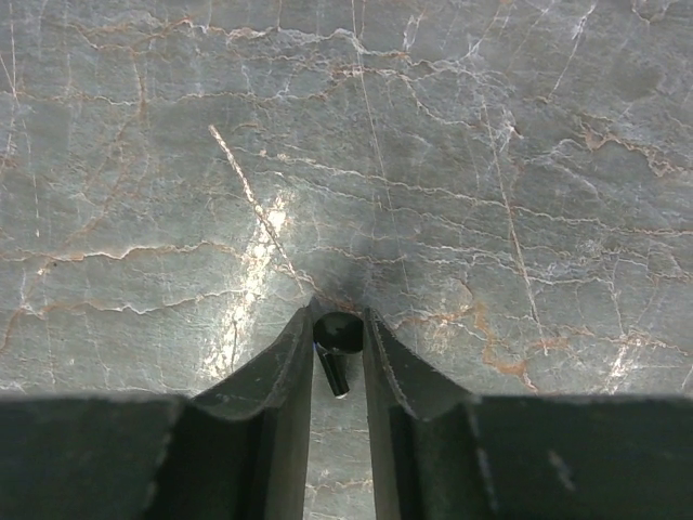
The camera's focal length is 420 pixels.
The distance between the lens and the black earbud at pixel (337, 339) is 0.148m.
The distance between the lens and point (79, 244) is 0.158m.
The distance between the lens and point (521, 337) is 0.150m.
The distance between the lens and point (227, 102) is 0.148m.
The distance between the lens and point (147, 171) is 0.153m.
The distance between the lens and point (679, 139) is 0.138m.
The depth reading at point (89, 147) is 0.154m.
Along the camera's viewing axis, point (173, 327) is 0.159m out.
